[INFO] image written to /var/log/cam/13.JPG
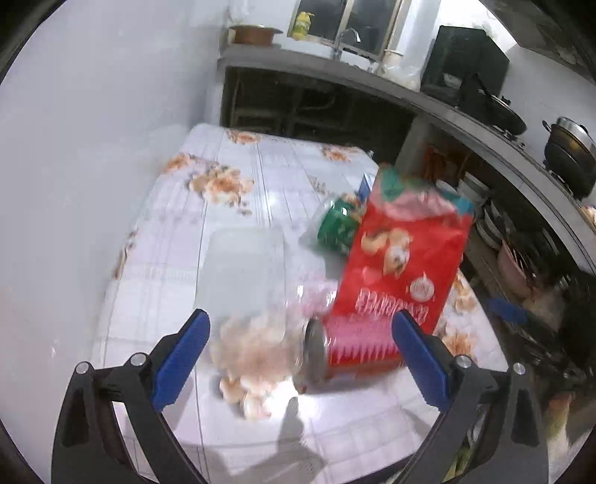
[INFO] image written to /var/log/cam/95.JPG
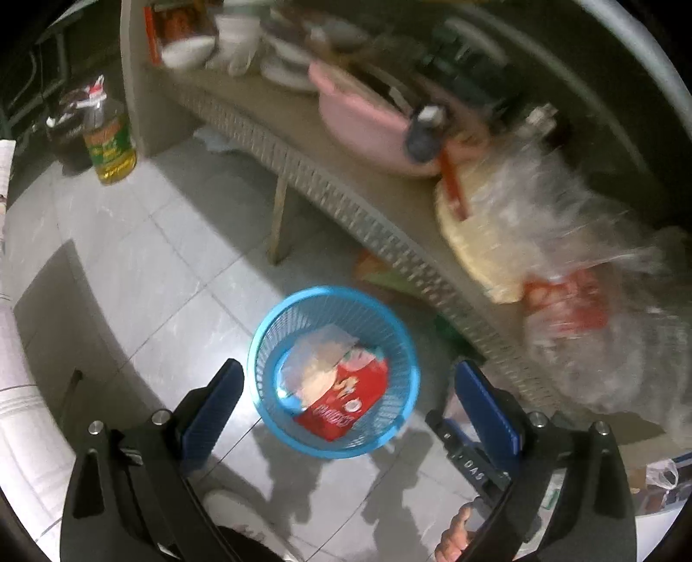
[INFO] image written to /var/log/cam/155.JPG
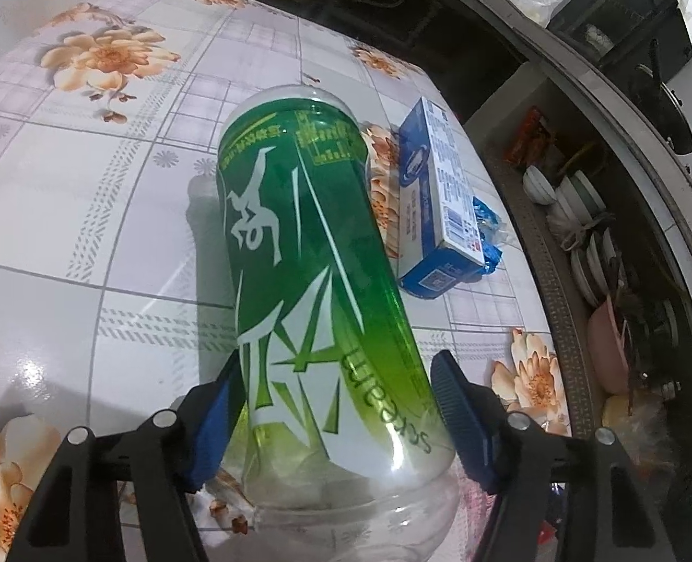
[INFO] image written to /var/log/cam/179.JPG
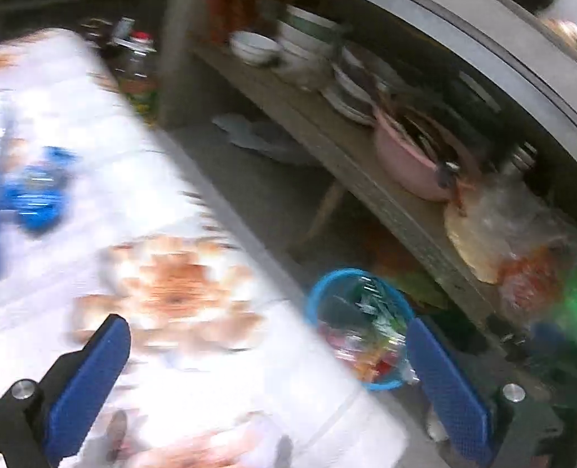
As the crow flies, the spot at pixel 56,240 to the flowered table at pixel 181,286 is 10.5 cm.
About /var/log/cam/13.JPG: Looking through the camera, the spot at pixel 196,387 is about 16.8 cm away.
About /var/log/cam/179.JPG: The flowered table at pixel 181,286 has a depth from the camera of 23.3 cm.
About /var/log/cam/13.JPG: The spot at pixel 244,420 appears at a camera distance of 15.9 cm.
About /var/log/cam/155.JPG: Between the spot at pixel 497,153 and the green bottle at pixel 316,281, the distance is 100.1 cm.
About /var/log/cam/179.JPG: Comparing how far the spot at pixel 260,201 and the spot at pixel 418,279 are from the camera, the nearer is the spot at pixel 418,279.
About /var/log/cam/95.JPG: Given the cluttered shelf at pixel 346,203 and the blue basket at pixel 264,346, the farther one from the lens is the blue basket.
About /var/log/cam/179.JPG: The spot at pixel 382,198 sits 64.0 cm from the camera.
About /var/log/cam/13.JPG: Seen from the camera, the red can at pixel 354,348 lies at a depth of 16.6 cm.
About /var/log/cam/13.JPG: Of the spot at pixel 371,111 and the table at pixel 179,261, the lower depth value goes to the table at pixel 179,261.
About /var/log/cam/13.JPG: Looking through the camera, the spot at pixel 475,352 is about 24.9 cm away.
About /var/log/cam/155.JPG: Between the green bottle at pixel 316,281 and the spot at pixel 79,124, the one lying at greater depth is the spot at pixel 79,124.
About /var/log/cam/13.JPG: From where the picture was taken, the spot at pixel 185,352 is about 8.1 cm away.
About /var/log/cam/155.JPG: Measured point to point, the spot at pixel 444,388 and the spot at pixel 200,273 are 11.2 cm apart.
